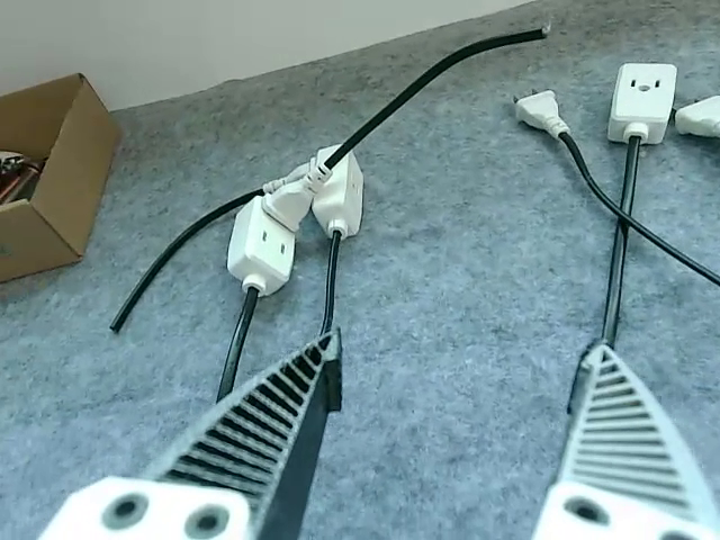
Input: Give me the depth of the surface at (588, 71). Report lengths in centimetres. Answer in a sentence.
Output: It's about 33.0 cm away.
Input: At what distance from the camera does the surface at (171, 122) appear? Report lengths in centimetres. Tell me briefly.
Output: 40.2 cm from the camera.
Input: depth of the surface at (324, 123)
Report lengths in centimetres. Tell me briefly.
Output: Around 35.6 cm.
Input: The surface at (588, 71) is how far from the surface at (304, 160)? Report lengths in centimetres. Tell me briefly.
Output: Estimated: 19.3 cm.
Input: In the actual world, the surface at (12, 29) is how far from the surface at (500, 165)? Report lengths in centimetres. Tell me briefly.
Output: Looks like 36.9 cm.
